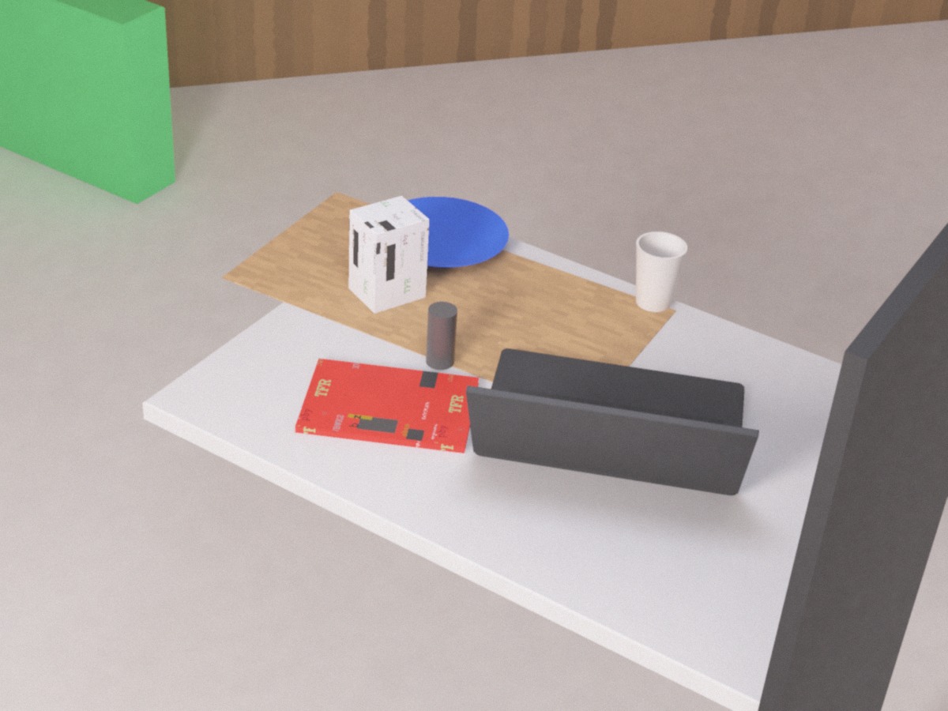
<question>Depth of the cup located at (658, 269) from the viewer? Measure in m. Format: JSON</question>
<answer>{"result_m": 2.06}</answer>
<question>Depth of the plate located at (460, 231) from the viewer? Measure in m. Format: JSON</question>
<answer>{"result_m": 2.24}</answer>
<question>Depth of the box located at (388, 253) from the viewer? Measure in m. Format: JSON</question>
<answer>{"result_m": 2.02}</answer>
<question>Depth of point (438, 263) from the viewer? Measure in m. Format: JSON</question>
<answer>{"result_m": 2.16}</answer>
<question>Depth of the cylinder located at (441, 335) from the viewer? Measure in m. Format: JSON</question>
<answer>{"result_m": 1.94}</answer>
